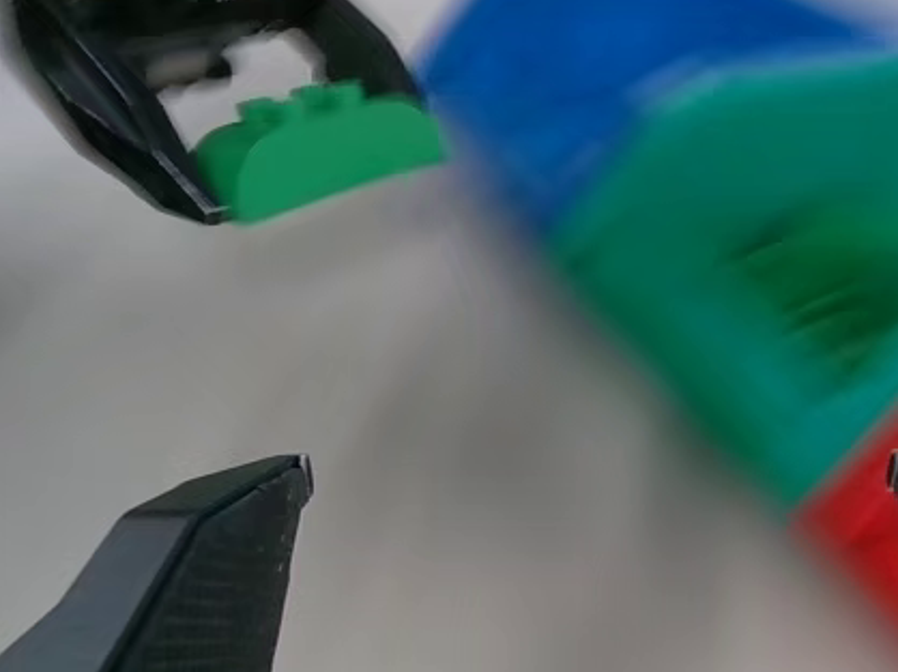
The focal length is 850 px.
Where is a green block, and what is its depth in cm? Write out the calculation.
Pixel: (316, 144)
Edges: (206, 178), (420, 106)
Apparent size = √((420 − 206)² + (178 − 106)²) = 226 px
Actual size ≈ 5.9 cm
Distance = focal length × actual size / apparent size = 850 × 5.9 / 226 = 22.2 cm
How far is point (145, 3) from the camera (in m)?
0.221
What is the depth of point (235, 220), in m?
0.205
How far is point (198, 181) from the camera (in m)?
0.199
